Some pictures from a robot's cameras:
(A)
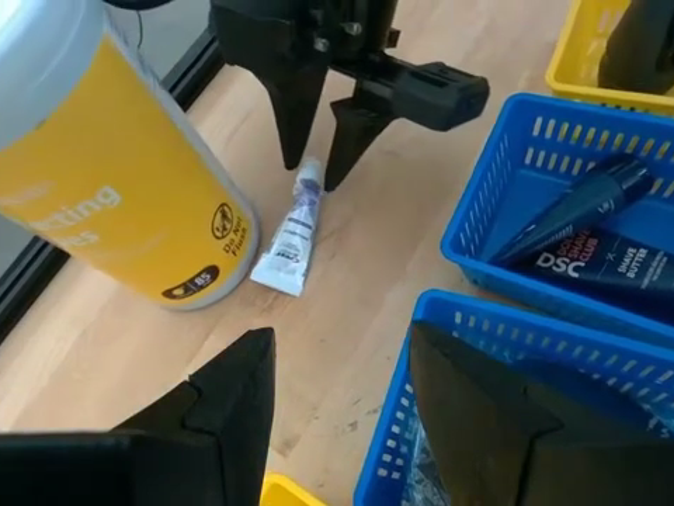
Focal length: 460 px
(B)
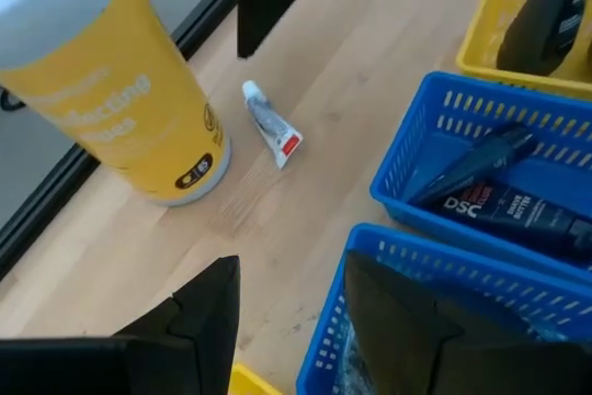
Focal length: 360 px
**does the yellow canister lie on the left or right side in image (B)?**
left

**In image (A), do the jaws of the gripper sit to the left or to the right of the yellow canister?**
right

